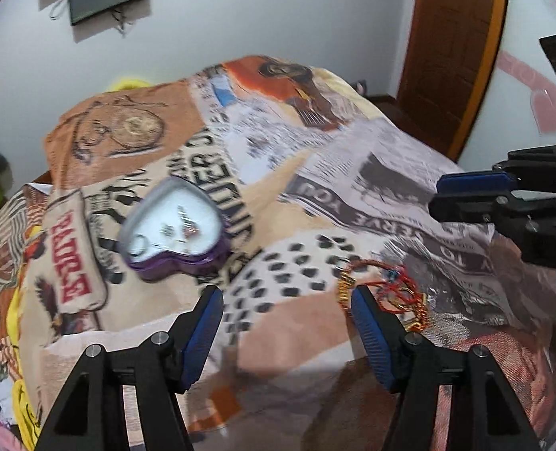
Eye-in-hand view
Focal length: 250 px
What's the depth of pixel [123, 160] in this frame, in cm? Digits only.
39.1
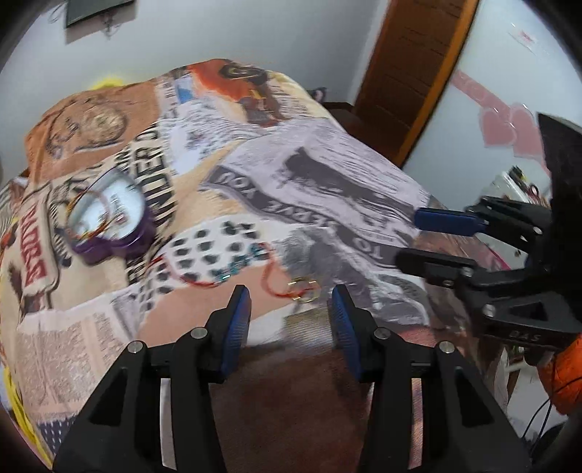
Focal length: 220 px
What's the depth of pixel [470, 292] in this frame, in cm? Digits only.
8.4
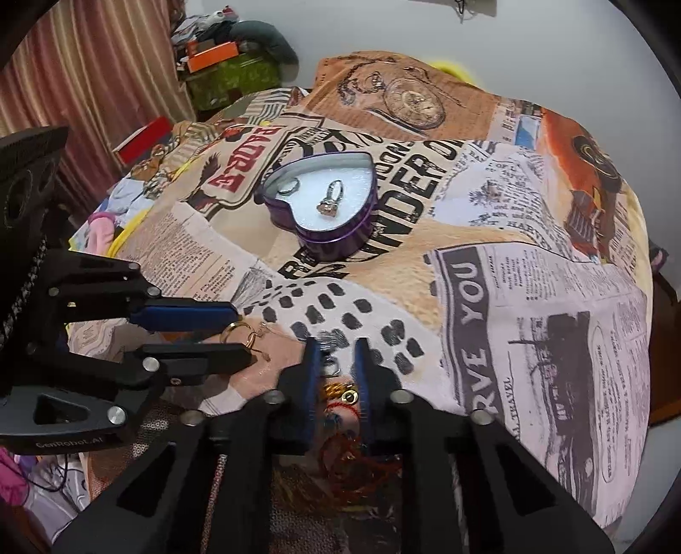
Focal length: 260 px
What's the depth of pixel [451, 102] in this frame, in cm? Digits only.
42.6
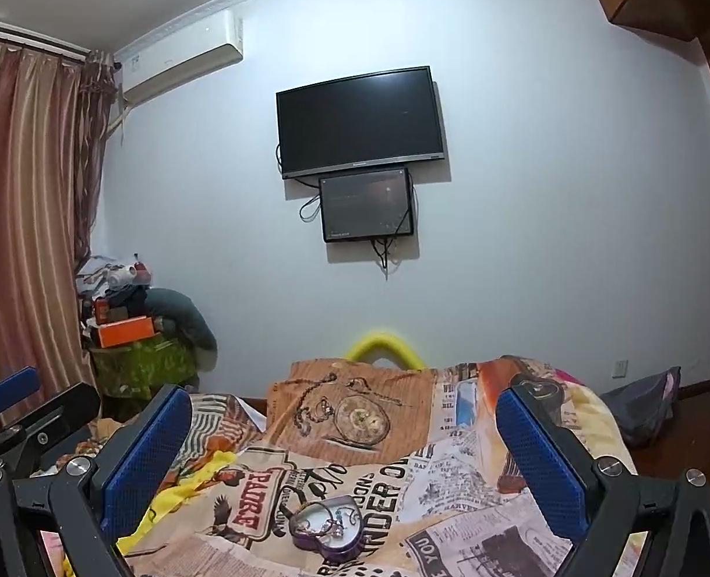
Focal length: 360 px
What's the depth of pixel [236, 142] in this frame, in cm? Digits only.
167.5
